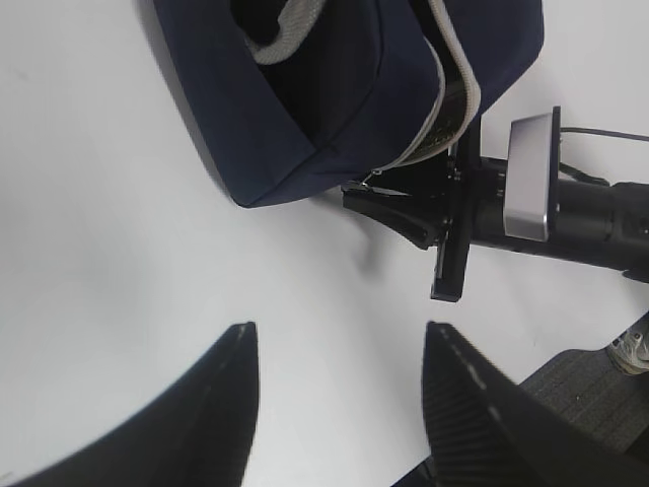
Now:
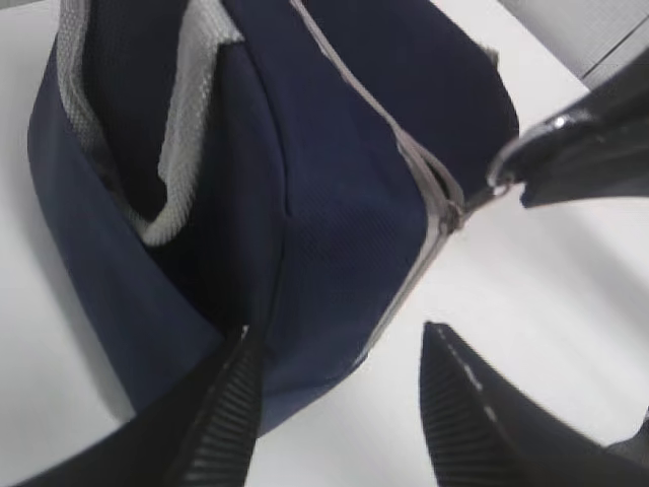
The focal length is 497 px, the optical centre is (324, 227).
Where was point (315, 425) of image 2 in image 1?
[332, 258]
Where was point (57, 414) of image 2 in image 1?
[154, 195]
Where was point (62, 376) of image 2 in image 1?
[161, 170]
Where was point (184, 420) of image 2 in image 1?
on the gripper
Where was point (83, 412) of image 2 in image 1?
[172, 198]
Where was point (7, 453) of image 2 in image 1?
[118, 210]
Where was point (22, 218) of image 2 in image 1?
[148, 42]
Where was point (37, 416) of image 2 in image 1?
[140, 192]
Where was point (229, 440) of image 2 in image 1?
on the gripper
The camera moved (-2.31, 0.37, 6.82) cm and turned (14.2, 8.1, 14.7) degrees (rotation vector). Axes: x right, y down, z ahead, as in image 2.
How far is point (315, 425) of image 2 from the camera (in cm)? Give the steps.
Same point in image 1: (332, 258)
Lens distortion: small
Corrected for the turn = (332, 258) rotated by (-14.2, -8.1, -14.7) degrees = (285, 392)
Disparity in y = 392 - 425 = -33 px
Pixels from centre = 392 - 227 = 165 px
Depth = (focal length * move down - pixels from centre * move ahead) / disparity = (497 * 0.37 - 165 * 6.82) / (-33) = (183.89 - 1125.3) / (-33) = -941.41 / (-33) = 28.5 cm
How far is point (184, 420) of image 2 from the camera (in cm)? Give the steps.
Same point in image 1: it moves with the camera, so can't triangulate
Depth by eye: about 7.7 cm
